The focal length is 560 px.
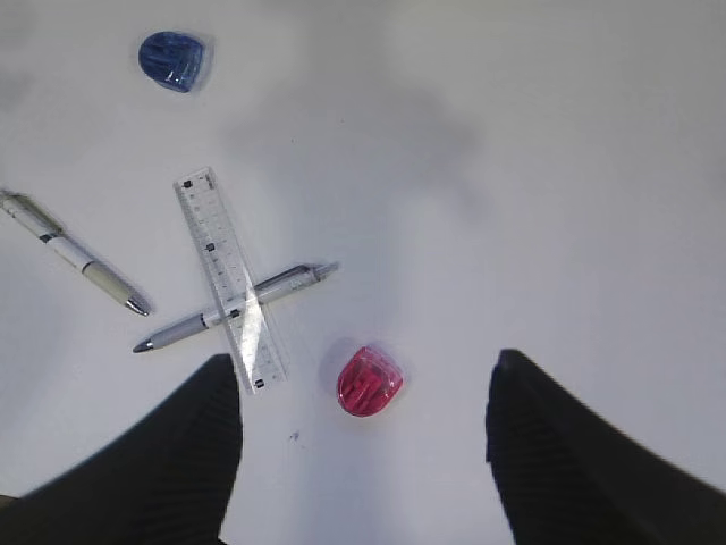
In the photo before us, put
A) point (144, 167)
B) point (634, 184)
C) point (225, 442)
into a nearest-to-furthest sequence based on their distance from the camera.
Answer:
point (225, 442) → point (634, 184) → point (144, 167)

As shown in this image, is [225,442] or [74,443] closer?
[225,442]

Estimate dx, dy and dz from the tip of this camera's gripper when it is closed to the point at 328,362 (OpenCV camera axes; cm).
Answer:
(-2.4, 5.1, 26.0)

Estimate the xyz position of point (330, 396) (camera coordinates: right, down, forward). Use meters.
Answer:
(-0.023, 0.100, 0.380)

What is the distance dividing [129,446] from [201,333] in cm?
32.1

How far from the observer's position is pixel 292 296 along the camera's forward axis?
1.268ft

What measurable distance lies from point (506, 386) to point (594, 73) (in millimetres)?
333

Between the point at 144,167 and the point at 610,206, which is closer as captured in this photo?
the point at 610,206

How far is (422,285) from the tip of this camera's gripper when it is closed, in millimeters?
260

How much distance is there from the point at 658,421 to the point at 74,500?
0.373 meters

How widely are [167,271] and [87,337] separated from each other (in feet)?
0.242

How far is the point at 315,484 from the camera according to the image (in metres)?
0.378

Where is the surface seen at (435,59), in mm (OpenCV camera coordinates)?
(48, -132, 387)

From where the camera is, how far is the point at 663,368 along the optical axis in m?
0.360

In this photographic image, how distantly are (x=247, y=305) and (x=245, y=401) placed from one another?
0.216 ft

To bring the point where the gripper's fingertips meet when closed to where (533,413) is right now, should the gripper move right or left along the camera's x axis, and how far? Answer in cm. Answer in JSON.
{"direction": "right", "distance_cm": 2.9}

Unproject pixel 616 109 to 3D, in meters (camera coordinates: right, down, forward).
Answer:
(0.167, -0.094, 0.372)

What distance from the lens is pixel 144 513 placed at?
0.233ft

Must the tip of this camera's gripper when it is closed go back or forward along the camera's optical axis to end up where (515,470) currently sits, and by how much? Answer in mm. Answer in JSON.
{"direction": "back", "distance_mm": 19}

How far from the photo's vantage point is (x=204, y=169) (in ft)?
1.305

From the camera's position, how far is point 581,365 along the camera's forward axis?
1.197 feet

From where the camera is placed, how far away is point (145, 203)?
0.401m

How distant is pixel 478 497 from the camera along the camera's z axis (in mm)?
366

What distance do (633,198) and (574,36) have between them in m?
0.115

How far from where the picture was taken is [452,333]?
14.74 inches

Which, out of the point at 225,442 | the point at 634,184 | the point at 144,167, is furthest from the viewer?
the point at 144,167

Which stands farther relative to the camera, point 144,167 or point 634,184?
point 144,167
